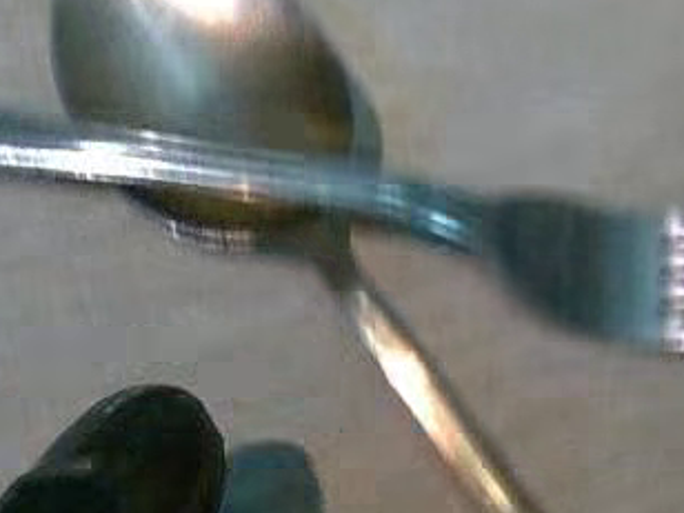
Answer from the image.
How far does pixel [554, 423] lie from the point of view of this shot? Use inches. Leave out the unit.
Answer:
4.9
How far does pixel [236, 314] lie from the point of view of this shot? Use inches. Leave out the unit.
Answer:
5.1
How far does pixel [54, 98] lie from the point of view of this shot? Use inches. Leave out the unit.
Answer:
5.8
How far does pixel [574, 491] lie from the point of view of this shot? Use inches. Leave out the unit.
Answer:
4.6
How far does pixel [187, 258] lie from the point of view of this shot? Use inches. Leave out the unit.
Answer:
5.3
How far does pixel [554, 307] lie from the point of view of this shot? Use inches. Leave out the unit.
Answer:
5.3
